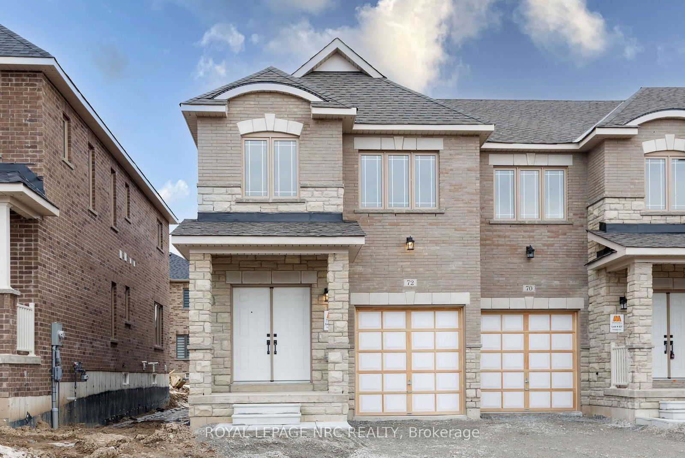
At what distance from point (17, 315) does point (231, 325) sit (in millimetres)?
4251

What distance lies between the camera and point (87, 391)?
50.5 feet

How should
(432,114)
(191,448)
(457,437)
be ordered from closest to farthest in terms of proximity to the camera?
1. (191,448)
2. (457,437)
3. (432,114)

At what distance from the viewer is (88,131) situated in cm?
1625

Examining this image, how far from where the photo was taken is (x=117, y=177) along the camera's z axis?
19.4 meters

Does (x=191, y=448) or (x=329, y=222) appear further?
(x=329, y=222)

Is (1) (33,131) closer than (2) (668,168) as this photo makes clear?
Yes

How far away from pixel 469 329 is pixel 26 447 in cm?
893

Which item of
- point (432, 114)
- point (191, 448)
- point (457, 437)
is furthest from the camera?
point (432, 114)

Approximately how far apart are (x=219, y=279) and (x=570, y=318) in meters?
7.88

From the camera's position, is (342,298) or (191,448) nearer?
(191,448)

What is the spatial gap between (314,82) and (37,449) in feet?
33.8

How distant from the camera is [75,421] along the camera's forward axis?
1448cm

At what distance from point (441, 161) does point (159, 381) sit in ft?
44.7

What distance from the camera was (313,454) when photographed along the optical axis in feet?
34.7

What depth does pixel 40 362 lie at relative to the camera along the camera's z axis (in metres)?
12.6

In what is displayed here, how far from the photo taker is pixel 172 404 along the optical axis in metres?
25.8

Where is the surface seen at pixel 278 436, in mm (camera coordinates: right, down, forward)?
(-1032, 3354, 11883)

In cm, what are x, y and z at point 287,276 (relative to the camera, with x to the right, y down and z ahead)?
(-110, 97, 1487)

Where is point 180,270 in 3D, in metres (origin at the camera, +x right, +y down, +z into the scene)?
(-8.35, 2.12, 38.00)

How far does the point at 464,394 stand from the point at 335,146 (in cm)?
579

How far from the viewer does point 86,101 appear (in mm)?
14977

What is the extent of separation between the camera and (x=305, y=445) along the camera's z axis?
36.6 ft
